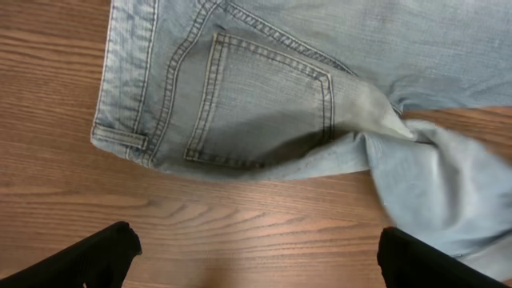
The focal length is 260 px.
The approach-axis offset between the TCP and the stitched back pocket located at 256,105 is 19 centimeters.
